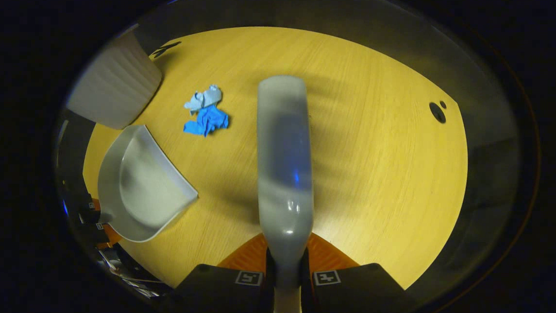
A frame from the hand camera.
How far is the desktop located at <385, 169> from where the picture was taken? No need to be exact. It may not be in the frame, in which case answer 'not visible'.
Approximately 17 cm.
